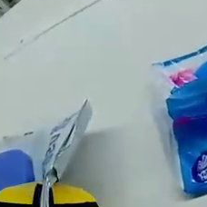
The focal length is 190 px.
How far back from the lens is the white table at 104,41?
It's roughly 23.9 cm from the lens.
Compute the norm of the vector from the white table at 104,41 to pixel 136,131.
That's roughly 13.5 cm.
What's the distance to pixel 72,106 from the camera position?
20.0 cm.
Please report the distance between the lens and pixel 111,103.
Somewhere near 17.8 cm.
